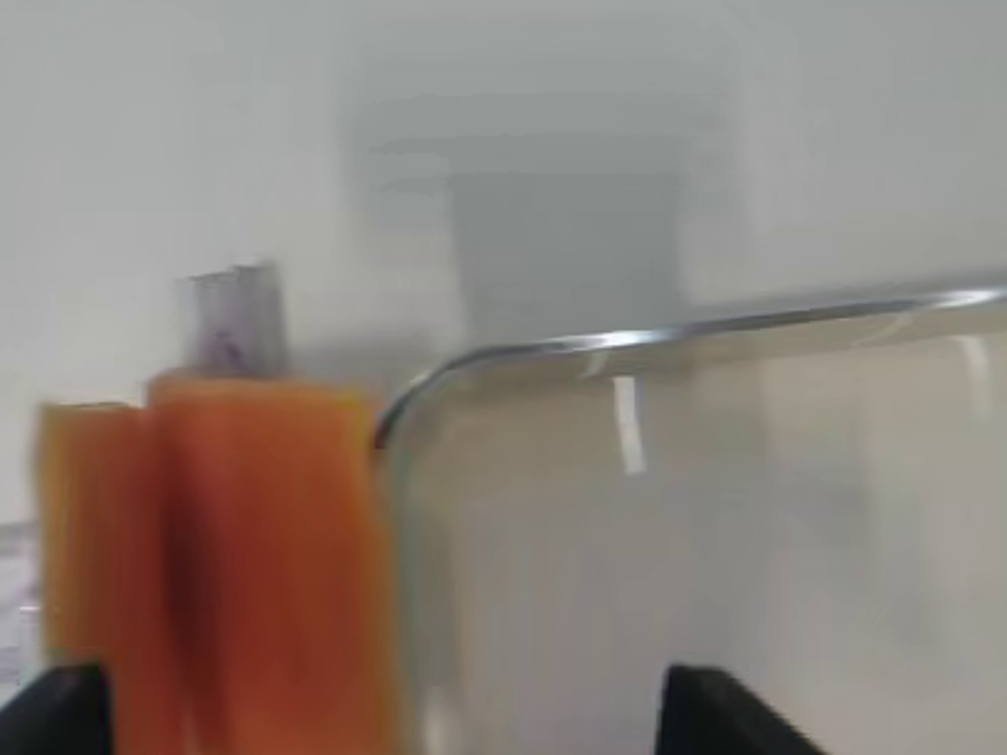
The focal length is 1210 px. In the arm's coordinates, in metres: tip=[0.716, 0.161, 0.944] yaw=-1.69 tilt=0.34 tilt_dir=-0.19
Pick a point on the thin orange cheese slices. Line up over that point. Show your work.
Thin orange cheese slices: pixel (243, 640)
Going straight down, the gripper lands at: (370, 596)
Error right in the picture ≈ -0.023 m
Error up in the picture ≈ -0.013 m
Picture right, in the arm's axes = (cos(yaw), sin(yaw)) = (cos(-1.69), sin(-1.69)) = (-0.119, -0.993)
Picture up, in the arm's axes = (-sin(yaw), cos(yaw)) = (0.993, -0.119)
Move = error right × picture right + error up × picture up = -0.023 × (-0.119, -0.993) + (-0.013) × (0.993, -0.119) = (-0.010, 0.024) m
Target = tip + move = (0.716, 0.161) + (-0.010, 0.024) = (0.706, 0.185) m
Length of the move = √((-0.010)² + 0.024²) = 0.026 m
Lined up already (within 0.02 m)? 0.026 ≥ 0.02, so no
